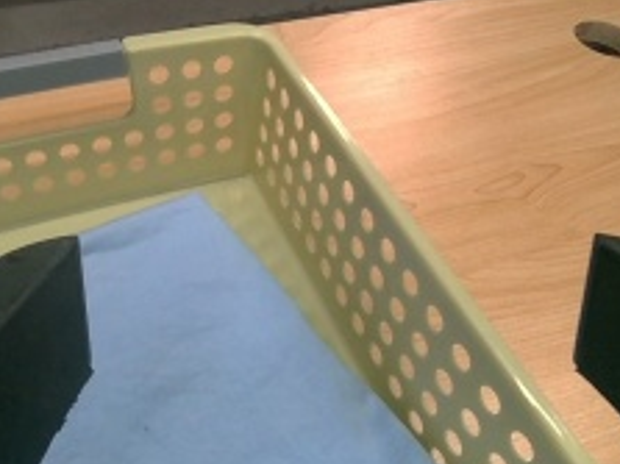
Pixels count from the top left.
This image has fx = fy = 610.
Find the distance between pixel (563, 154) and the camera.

about 0.371 m

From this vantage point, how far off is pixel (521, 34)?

about 0.458 m

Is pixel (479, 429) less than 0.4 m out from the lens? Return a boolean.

true

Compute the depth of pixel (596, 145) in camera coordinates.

about 0.380 m

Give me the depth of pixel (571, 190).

about 0.351 m

